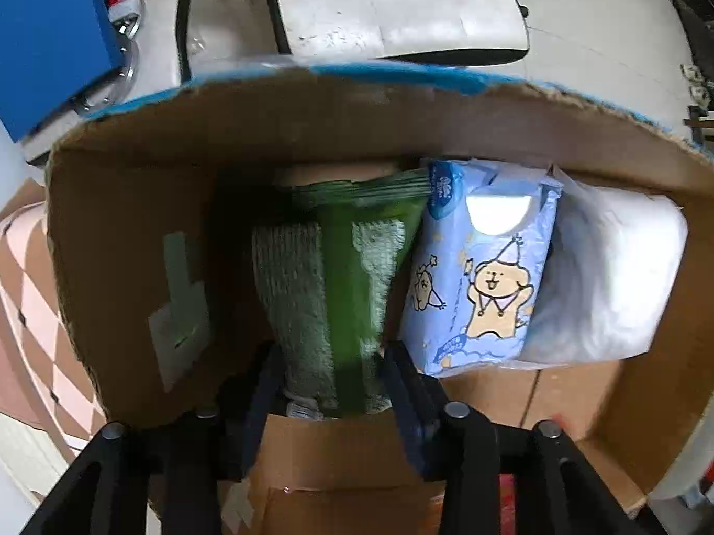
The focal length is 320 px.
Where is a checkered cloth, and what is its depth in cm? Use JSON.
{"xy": [62, 377], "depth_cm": 19.5}
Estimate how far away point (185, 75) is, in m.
0.419
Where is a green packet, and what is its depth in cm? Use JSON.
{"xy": [332, 245], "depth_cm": 11.2}
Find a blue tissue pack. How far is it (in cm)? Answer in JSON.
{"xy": [489, 214], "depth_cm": 12.1}
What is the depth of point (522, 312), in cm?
13.5
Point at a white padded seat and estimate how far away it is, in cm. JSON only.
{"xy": [344, 11], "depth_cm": 37.2}
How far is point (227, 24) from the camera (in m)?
0.707
